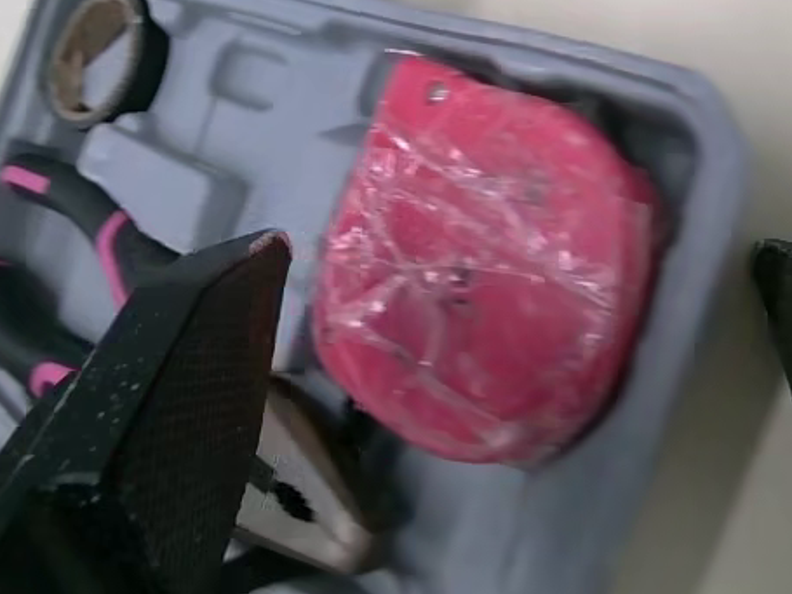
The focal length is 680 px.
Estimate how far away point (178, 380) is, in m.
0.065
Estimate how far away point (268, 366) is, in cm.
9.5
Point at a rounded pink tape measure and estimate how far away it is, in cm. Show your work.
Pixel: (481, 284)
Edges: (415, 445), (555, 103)
Apparent size = √((555 - 415)² + (445 - 103)²) = 370 px
Physical size ≈ 5.8 cm
Distance from the camera = focal length · physical size / apparent size = 680 · 5.8 / 370 = 10.7 cm
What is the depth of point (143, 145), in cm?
16.9
